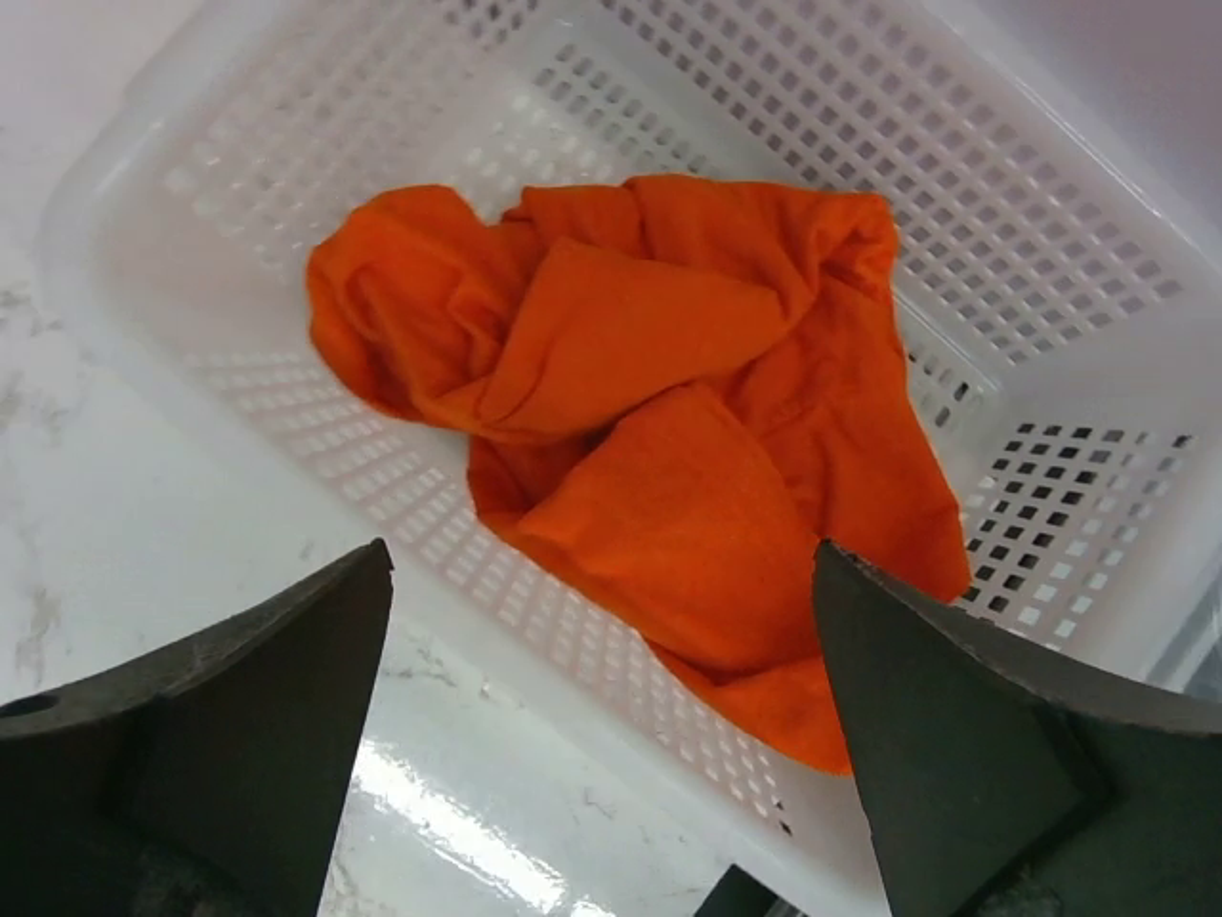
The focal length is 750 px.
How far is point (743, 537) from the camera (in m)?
0.29
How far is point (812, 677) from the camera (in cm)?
26.9
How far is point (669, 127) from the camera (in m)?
0.33
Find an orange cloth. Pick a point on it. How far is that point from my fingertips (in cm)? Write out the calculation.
Where the fingertips would meet: pixel (597, 564), depth ≈ 14.9 cm
Orange cloth: pixel (663, 354), depth ≈ 27.7 cm
Ahead = object depth - fingertip depth = 27.7 - 14.9 = 12.8 cm
Right of the fingertips ≈ 2.3 cm
Down from the fingertips ≈ -6.0 cm
Straight-line distance = √(ahead² + right² + down²) = √(12.8² + 2.3² + (-6.0)²) = 14.3 cm
